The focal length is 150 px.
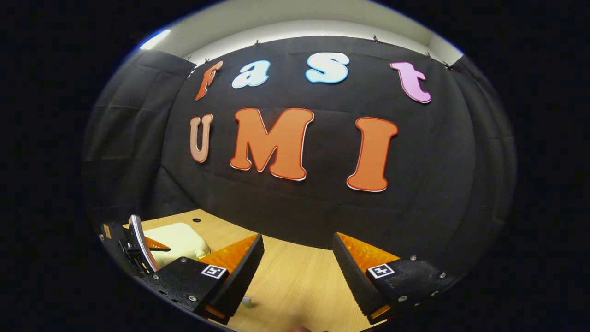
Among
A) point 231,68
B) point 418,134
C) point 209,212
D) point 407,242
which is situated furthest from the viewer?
point 209,212

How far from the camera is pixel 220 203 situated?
0.742 metres

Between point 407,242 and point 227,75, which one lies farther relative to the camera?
point 227,75

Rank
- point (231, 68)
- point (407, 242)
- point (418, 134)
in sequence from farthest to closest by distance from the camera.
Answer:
point (231, 68) → point (407, 242) → point (418, 134)

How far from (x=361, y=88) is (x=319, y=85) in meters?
0.169

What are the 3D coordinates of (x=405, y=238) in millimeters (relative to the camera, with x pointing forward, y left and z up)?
(457, -485, -347)

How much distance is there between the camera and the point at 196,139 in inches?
28.91

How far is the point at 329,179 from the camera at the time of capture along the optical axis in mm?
536

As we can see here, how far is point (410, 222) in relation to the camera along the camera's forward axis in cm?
44.5

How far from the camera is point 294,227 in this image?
2.035 feet

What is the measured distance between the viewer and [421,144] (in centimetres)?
39.9

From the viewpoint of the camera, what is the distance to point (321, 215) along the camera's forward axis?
1.870 feet

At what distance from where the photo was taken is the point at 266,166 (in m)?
0.607

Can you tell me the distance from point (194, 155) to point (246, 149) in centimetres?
42.7

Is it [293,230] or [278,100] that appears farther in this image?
[293,230]

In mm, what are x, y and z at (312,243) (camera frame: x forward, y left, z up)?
(608, -74, -385)

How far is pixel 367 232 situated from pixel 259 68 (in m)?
1.011

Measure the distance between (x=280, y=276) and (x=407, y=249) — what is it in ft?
1.937

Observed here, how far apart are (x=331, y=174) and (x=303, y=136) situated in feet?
0.632

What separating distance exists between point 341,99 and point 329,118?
10.3cm

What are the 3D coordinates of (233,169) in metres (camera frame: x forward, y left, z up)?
(0.668, 0.308, 0.004)

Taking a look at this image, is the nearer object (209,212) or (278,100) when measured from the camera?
(278,100)

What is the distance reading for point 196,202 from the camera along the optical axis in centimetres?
82.6
